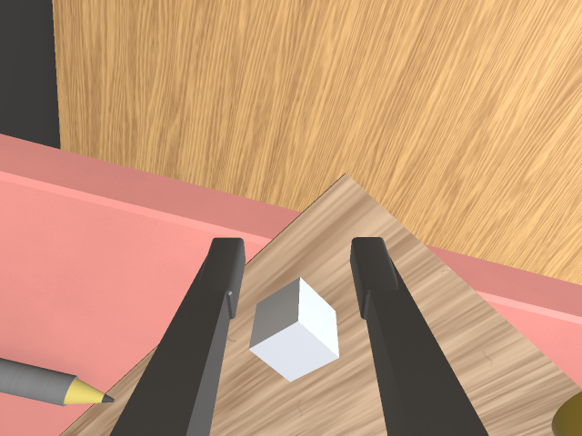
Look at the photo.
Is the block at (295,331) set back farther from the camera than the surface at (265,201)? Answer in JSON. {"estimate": false}
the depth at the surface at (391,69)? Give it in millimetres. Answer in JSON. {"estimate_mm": 676}
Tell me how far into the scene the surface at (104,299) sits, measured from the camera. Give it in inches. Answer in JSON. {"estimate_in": 5.8}
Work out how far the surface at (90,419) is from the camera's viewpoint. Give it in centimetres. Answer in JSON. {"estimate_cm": 19.1}
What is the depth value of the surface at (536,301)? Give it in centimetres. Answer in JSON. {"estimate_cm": 14.5}
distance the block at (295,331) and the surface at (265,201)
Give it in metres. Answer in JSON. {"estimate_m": 0.715}
